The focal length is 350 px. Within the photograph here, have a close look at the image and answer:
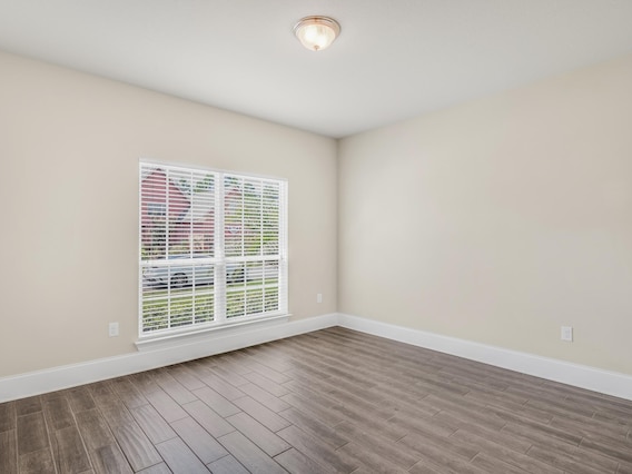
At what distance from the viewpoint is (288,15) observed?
232 cm

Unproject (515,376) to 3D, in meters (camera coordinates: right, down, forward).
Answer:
(1.86, 1.30, 3.19)

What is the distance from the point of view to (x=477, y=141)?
367cm

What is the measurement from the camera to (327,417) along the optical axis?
249 cm

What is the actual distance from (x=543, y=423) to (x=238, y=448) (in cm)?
206

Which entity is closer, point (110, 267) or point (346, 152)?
point (110, 267)

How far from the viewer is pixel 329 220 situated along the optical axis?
204 inches

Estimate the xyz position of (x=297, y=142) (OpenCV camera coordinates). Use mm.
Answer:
(-247, -1295, 4797)

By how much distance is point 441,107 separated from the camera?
12.9 ft

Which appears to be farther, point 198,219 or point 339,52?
point 198,219

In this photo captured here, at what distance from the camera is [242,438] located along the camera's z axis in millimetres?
2238

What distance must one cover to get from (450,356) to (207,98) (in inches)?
151

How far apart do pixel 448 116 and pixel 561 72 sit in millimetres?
1094

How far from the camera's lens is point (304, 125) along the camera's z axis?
4607 mm

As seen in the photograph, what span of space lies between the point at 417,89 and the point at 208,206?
254cm

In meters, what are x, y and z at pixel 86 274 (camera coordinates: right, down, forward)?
(-2.05, 0.33, 3.17)

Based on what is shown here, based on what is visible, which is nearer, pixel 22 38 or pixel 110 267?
pixel 22 38

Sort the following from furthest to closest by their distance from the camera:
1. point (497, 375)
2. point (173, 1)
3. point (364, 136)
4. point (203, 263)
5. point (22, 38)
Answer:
point (364, 136), point (203, 263), point (497, 375), point (22, 38), point (173, 1)

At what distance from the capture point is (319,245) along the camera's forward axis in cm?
504

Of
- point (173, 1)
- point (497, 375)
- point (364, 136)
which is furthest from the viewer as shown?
point (364, 136)

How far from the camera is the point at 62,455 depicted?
2104mm

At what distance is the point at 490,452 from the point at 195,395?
7.17 feet

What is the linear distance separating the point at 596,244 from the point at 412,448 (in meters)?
2.32
